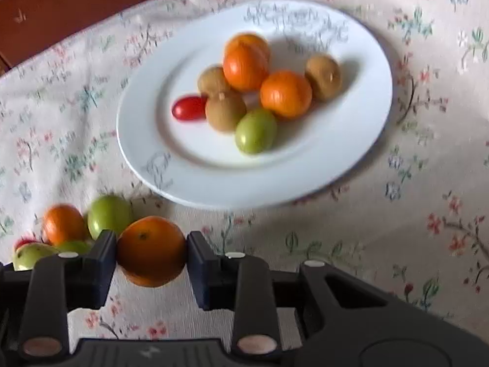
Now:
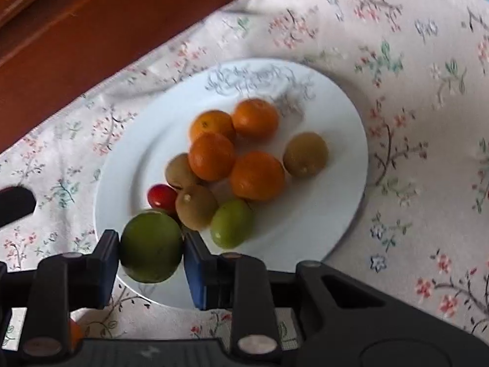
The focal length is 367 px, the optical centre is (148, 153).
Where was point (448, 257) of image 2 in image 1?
[459, 200]
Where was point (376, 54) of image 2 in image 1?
[409, 17]
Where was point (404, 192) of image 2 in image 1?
[423, 134]
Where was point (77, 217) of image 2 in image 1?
[98, 120]
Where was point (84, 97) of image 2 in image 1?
[121, 16]
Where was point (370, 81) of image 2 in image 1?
[400, 38]
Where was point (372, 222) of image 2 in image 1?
[390, 153]
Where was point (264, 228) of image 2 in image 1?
[286, 143]
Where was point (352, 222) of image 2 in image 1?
[371, 150]
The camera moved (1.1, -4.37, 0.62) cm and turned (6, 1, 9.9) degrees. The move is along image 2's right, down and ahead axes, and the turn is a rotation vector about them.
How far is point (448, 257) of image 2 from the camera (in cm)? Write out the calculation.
Match in image 1: (459, 200)
Lens distortion: too large to triangulate
Depth by eye ≈ 13.9 cm
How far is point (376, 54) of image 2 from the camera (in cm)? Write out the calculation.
Match in image 1: (409, 17)
Lens distortion: too large to triangulate
Depth by eye ≈ 23.6 cm
